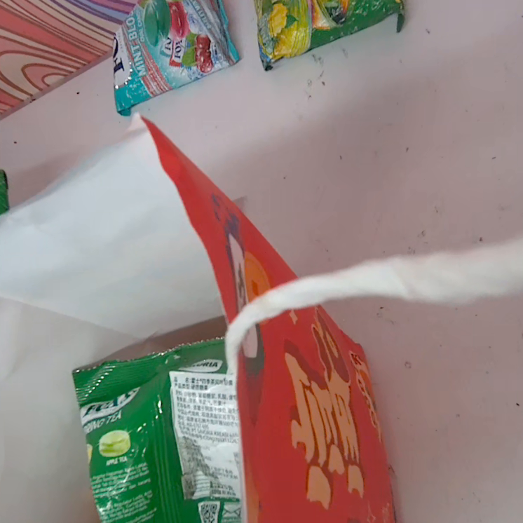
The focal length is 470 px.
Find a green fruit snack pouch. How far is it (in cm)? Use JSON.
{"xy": [174, 42], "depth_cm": 51.1}
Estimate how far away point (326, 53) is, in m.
0.459
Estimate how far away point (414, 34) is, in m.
0.422
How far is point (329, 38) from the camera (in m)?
0.441
